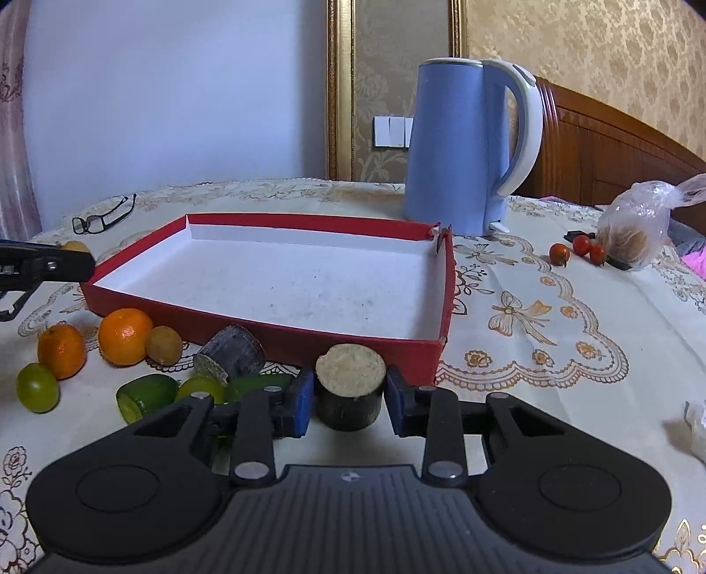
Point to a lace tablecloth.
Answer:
[552, 318]

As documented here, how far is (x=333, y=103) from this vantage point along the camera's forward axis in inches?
30.73

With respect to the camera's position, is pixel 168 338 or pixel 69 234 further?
pixel 69 234

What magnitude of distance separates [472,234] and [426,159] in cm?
11.2

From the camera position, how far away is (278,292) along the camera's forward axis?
0.902ft

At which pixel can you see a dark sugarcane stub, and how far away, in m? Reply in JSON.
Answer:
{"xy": [351, 380], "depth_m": 0.133}

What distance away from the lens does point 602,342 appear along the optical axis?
20.8 centimetres

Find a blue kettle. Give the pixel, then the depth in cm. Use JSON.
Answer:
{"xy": [455, 150], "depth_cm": 35.5}

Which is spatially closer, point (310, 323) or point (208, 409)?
point (208, 409)

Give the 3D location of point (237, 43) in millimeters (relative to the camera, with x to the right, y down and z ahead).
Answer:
(-337, -756, 736)

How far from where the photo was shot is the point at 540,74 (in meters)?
0.79

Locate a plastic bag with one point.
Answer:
[636, 234]

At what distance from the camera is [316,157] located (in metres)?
0.95

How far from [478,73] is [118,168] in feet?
3.68

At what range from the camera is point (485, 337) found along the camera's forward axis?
222 mm

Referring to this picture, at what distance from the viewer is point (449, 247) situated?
27.6cm

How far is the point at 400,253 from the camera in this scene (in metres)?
0.34

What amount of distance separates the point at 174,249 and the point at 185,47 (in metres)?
0.85

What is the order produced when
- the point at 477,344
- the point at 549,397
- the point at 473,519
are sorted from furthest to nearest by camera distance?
the point at 477,344
the point at 549,397
the point at 473,519

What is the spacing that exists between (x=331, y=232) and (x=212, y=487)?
0.32 meters

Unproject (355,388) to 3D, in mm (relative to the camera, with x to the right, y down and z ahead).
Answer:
(3, 38, 130)
